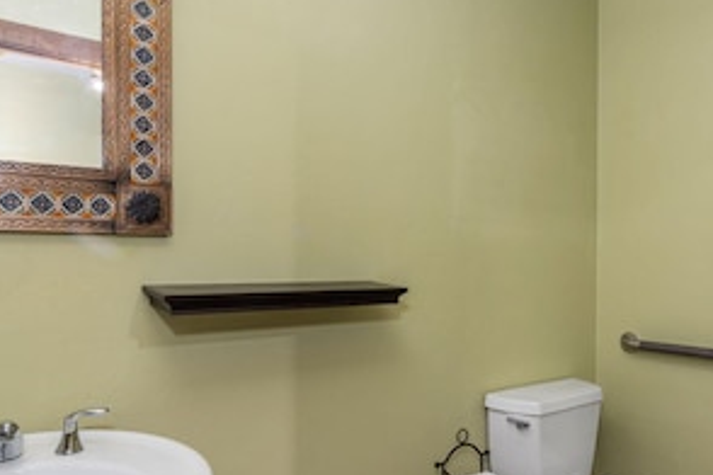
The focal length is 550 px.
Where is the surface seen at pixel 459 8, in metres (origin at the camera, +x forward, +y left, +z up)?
(1.78, -0.35, 0.72)

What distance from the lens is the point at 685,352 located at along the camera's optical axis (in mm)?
1699

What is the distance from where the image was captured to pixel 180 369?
132 centimetres

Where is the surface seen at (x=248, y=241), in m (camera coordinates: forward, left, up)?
(1.41, 0.24, -0.02)

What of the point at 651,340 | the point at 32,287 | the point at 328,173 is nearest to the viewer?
the point at 32,287

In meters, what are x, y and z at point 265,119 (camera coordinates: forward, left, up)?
(1.44, 0.20, 0.28)

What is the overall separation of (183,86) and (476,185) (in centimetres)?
90

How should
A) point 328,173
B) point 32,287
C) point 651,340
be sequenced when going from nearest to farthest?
point 32,287
point 328,173
point 651,340

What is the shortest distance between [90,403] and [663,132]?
75.8 inches

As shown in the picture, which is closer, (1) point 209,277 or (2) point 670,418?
(1) point 209,277

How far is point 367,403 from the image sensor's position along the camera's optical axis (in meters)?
1.54

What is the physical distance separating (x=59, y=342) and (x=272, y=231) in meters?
0.50

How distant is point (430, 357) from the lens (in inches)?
64.9

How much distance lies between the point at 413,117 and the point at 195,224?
2.30 feet

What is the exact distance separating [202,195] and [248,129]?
0.65ft

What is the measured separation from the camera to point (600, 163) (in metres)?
2.08

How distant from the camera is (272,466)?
1.41 m

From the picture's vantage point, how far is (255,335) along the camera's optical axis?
1.41m

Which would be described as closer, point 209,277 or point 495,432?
point 209,277

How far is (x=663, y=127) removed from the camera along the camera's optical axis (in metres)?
1.88

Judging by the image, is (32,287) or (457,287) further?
(457,287)

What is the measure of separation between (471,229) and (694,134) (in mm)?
868

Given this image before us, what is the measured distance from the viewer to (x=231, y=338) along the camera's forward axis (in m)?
1.38
